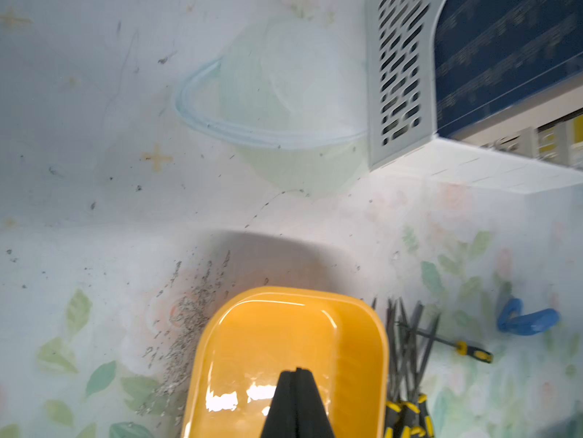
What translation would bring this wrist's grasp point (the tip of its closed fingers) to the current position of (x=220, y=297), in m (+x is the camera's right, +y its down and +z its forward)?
(-0.070, 0.015, 0.142)

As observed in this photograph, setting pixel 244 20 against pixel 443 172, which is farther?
pixel 443 172

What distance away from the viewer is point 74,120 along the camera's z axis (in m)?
0.212

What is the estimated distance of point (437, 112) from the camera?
248mm

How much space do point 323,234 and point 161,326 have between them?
180mm

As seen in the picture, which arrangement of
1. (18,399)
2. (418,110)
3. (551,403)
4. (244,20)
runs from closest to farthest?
(18,399), (418,110), (244,20), (551,403)

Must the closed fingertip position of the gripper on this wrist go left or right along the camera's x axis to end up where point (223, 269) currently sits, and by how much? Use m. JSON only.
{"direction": "left", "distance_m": 0.068}

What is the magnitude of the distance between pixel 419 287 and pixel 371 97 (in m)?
0.240

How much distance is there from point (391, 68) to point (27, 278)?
392 millimetres

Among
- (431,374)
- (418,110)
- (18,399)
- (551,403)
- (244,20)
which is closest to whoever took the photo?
(18,399)

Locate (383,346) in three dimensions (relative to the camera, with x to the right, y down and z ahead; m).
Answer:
(0.083, 0.108, 0.214)

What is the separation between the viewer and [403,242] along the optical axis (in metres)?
0.320

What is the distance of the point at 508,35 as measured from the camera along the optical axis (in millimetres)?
193

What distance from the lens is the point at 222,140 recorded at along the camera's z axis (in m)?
0.252

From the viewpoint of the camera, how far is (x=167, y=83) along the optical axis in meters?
0.241

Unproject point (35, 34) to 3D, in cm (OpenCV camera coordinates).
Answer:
(-20.7, -13.9, 21.1)

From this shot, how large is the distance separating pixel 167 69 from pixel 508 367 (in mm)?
597

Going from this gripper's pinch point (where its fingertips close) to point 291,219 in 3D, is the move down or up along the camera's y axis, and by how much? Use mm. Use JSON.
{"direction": "up", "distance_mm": 54}

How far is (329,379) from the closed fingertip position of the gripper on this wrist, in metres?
0.205

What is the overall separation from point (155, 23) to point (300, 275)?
268 mm

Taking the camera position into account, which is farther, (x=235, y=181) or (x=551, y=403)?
(x=551, y=403)

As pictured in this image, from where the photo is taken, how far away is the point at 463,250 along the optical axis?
359 mm

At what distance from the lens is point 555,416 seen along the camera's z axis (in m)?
0.404

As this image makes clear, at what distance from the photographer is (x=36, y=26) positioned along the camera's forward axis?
21.2 centimetres

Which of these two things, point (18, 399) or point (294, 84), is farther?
point (294, 84)

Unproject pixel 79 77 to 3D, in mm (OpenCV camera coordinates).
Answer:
(-179, -111, 218)

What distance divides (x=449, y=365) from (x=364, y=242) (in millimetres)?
211
